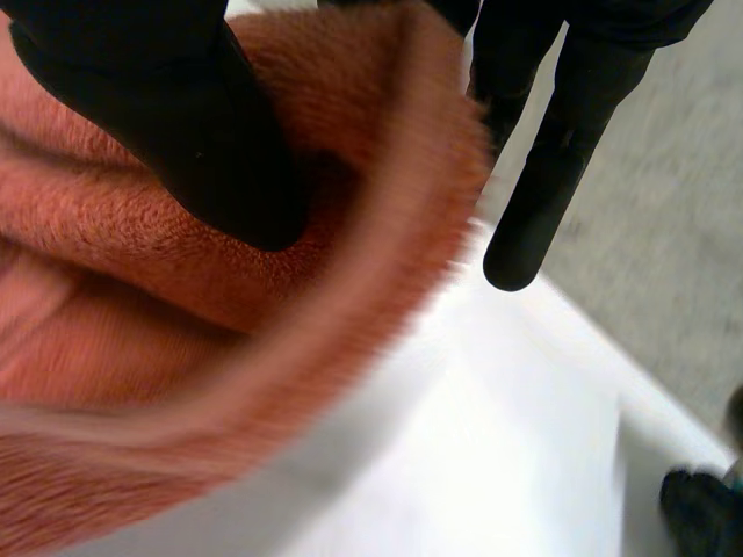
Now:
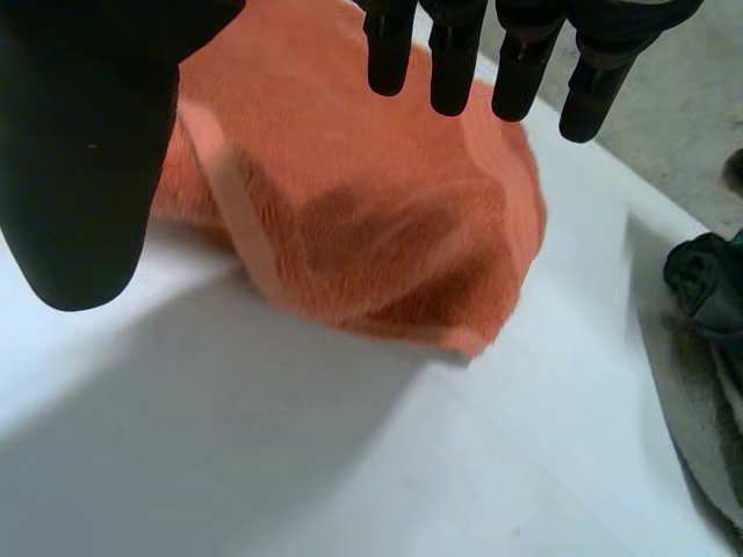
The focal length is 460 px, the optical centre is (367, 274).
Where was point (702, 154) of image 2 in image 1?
[696, 349]
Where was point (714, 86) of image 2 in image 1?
[706, 285]
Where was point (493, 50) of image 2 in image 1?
[492, 214]
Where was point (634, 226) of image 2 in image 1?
[626, 437]
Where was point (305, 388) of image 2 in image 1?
out of view
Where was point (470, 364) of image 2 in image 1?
out of view
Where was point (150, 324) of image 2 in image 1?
out of view
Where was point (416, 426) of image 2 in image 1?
out of view
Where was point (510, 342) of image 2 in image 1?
out of view
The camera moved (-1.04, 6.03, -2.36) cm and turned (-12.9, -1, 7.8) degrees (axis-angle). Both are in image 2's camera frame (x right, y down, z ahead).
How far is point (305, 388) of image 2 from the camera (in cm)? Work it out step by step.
In image 1: out of view, so can't triangulate
Estimated depth ≈ 16.0 cm
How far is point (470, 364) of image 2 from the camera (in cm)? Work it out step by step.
In image 1: out of view, so can't triangulate
Estimated depth ≈ 20.5 cm
